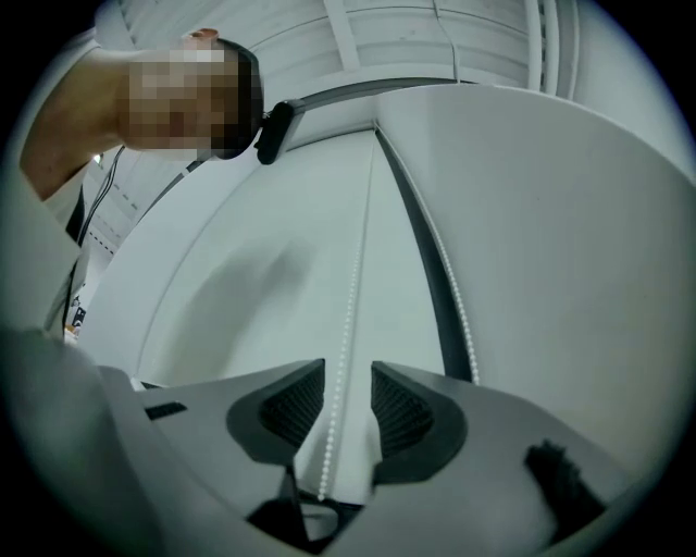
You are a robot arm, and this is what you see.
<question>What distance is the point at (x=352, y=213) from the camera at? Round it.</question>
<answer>33 centimetres from the camera.</answer>
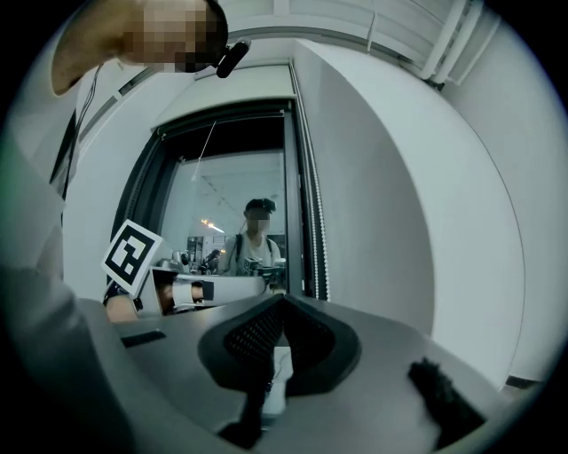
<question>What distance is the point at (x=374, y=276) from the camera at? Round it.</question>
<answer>11 centimetres from the camera.</answer>
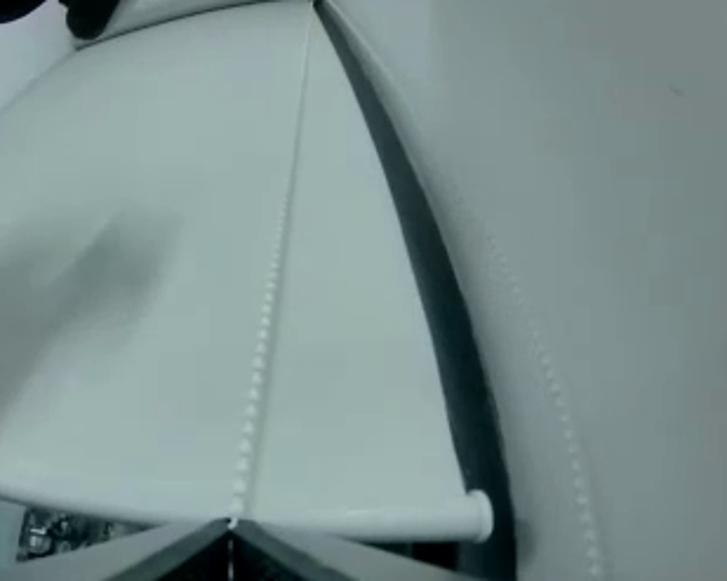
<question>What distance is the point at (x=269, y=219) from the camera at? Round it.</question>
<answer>26 centimetres from the camera.</answer>
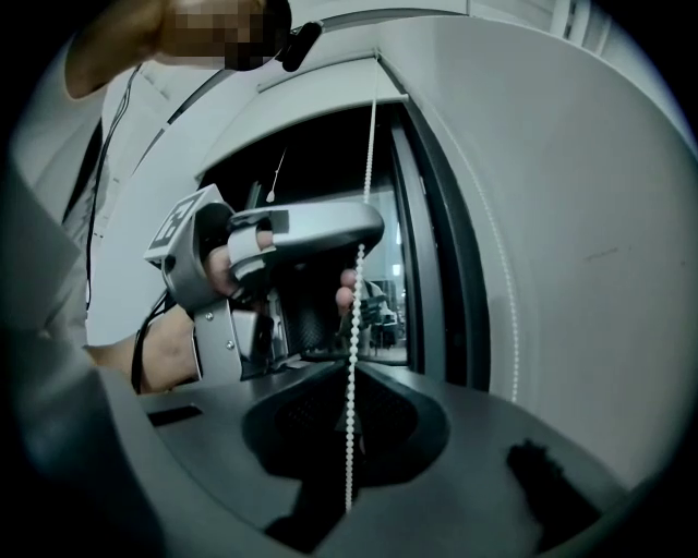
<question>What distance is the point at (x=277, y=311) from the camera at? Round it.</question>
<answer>14 centimetres from the camera.</answer>
